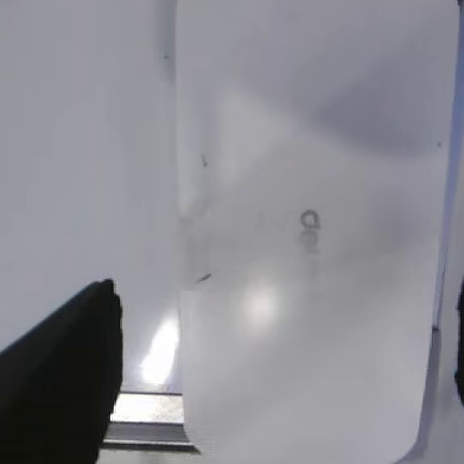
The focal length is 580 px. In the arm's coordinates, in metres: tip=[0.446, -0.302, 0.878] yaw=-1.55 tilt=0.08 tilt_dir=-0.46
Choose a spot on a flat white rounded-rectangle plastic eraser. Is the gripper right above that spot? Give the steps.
Flat white rounded-rectangle plastic eraser: at (315, 203)
Going straight down, the gripper lands at: (284, 279)
Gap right in the picture ≈ 0.006 m
Gap up in the picture ≈ 0.018 m
Picture right, in the arm's axes = (cos(yaw), sin(yaw)) = (cos(-1.55), sin(-1.55)) = (0.021, -1.000)
Picture up, in the arm's axes = (-sin(yaw), cos(yaw)) = (1.000, 0.021)
Move = gap right · picture right + gap up · picture up = 0.006 · (0.021, -1.000) + 0.018 · (1.000, 0.021) = (0.018, -0.006) m
New position = tip + move = (0.446, -0.302) + (0.018, -0.006) = (0.464, -0.308) m
Distance to move = √(0.018² + (-0.006)²) = 0.019 m
Lined up (within 0.02 m)? 0.019 < 0.02, so yes
